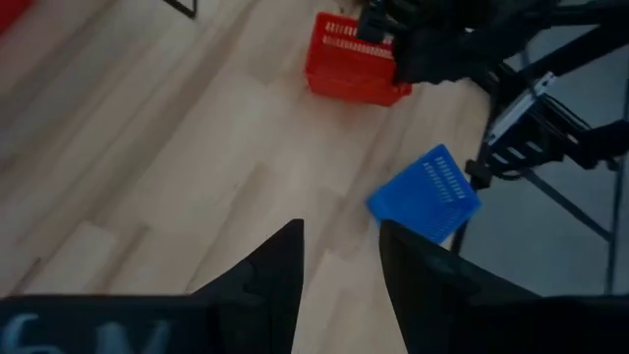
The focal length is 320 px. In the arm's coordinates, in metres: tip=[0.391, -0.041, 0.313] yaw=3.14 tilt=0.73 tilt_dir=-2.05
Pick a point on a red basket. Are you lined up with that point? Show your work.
Red basket: at (350, 64)
Going straight down, the gripper lands at: (228, 263)
Error right in the image ≈ 0.158 m
Error up in the image ≈ 0.300 m
Image right, in the arm's axes = (cos(yaw), sin(yaw)) = (cos(3.14), sin(3.14)) = (-1.000, 0.002)
Image up, in the arm's axes = (-sin(yaw), cos(yaw)) = (-0.002, -1.000)
Move = error right × image right + error up × image up = 0.158 × (-1.000, 0.002) + 0.300 × (-0.002, -1.000) = (-0.159, -0.300) m
Target = tip + move = (0.391, -0.041) + (-0.159, -0.300) = (0.232, -0.341) m
Length of the move = √((-0.159)² + (-0.300)²) = 0.340 m
Lined up (within 0.02 m)? 0.340 ≥ 0.02, so no
